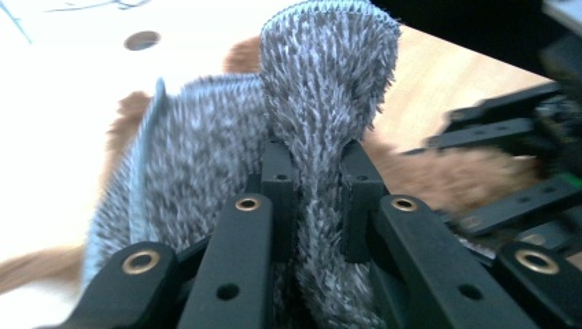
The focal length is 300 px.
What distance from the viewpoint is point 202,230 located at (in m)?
0.125

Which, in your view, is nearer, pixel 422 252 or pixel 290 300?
pixel 422 252

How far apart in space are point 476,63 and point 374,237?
344 millimetres

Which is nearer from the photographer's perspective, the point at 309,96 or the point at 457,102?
the point at 309,96

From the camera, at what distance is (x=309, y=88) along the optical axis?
3.95 inches

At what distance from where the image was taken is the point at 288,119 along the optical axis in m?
0.102

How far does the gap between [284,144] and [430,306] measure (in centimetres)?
6.9

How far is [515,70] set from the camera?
328 mm

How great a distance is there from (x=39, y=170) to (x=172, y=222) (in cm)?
20.2

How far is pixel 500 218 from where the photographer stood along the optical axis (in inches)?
5.56

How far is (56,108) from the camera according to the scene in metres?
0.295

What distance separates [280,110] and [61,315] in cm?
19.2

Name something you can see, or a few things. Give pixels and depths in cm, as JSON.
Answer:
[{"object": "fuzzy grey cloth", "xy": [321, 89], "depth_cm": 10.0}]

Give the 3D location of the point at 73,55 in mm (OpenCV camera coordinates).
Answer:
(-260, -131, 353)

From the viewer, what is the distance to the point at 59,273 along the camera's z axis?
19.6 centimetres

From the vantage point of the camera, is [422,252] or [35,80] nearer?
[422,252]

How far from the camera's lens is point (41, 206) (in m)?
0.227

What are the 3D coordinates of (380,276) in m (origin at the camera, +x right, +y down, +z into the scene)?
(0.023, 0.028, 0.075)
